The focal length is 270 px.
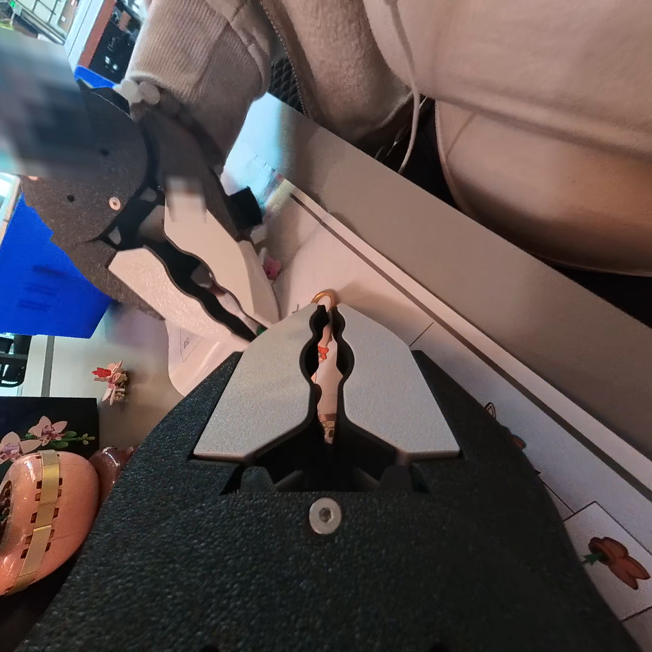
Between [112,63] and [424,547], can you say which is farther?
[112,63]

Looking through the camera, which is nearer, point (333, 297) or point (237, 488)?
point (237, 488)

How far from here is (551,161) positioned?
0.468ft

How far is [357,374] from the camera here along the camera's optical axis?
0.085 m

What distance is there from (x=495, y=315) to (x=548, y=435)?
0.044 m

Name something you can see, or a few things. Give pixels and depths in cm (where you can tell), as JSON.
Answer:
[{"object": "open instruction booklet", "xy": [479, 378], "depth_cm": 10.3}, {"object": "built flower", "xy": [113, 381], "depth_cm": 27.9}, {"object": "small gold ring", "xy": [322, 298]}]

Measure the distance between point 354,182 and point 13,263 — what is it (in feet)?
1.125

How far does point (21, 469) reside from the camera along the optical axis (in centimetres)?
18.2

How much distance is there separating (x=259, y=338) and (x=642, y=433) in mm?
120

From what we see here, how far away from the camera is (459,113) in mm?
169

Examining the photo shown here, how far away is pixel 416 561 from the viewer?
0.044 meters

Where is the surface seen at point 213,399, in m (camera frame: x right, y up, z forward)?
(-0.032, -0.021, 0.078)

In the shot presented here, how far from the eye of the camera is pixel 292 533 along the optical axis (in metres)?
0.047

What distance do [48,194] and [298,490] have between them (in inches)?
7.66

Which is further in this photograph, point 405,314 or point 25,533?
point 25,533

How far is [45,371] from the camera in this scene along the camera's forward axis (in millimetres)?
510

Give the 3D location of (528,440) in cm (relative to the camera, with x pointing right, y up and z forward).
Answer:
(6.7, -3.8, 9.1)

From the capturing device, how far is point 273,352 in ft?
0.311
